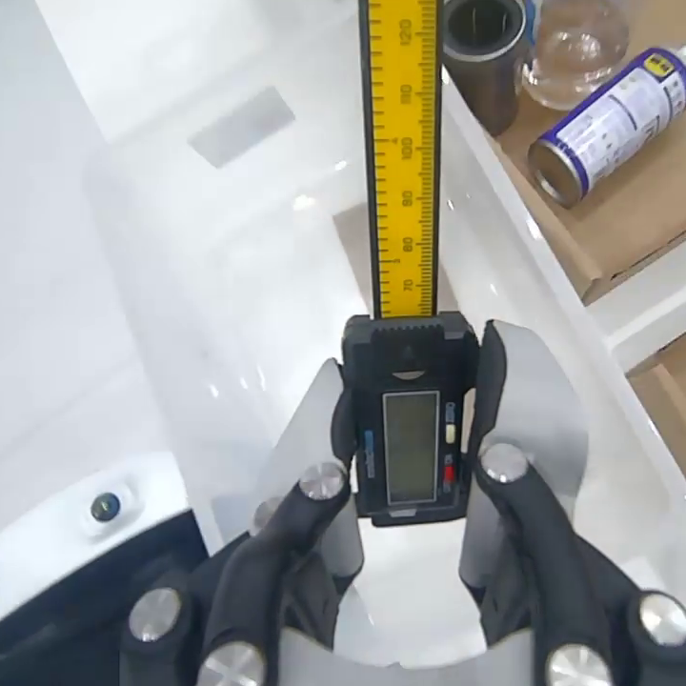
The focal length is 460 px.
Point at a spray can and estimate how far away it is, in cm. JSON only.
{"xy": [650, 91], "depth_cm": 24.9}
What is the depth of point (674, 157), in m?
0.285
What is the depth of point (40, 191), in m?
1.284
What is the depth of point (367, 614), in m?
0.279
